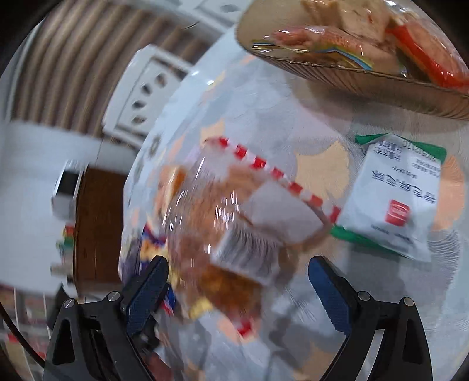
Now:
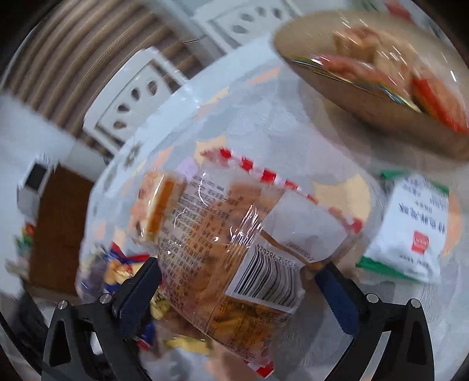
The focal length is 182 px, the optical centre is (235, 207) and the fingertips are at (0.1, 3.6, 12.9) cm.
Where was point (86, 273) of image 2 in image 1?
[125, 257]
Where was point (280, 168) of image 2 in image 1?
[266, 144]
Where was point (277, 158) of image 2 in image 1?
[264, 136]
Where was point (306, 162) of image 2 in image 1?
[290, 135]
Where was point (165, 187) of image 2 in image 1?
[177, 175]
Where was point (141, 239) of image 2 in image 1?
[162, 225]
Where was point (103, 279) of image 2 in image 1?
[137, 260]
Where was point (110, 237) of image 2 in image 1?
[142, 222]
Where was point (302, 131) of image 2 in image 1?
[285, 105]
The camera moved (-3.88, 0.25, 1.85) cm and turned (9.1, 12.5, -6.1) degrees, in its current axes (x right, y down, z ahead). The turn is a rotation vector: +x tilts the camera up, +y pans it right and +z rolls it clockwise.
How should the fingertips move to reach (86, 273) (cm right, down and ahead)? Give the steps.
In image 1: (125, 257)
Lens distortion: too large to triangulate
Estimated depth ≈ 18.1 cm
Right of the camera ≈ -21.6 cm
Down from the camera ≈ 9.5 cm
From the fingertips = (right, down, depth) − fingertips = (-21.6, 9.5, 18.1) − (0.1, 3.6, 12.9) = (-21.7, 5.9, 5.2) cm
Between the fingers? no
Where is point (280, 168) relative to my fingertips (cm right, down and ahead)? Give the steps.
In image 1: (266, 144)
Lens distortion: small
With the camera's turn undone = (266, 144) rotated by (-9.1, -12.5, 6.1) degrees = (230, 177)
Shift in x = 230 − 280 = -50 px
Pixels from centre = 230 − 235 = -5 px
Depth = (focal length × move right − pixels from centre × move ahead) / shift = (182 × (-3.88) − (-5) × 1.85) / (-50) = (-706.16 − (-9.25)) / (-50) = -696.91 / (-50) = 13.9 cm
Right of the camera ≈ 3.6 cm
Down from the camera ≈ -3.1 cm
From the fingertips = (right, down, depth) − fingertips = (3.6, -3.1, 13.9) − (0.1, 3.6, 12.9) = (3.5, -6.7, 1.0) cm
Between the fingers? no
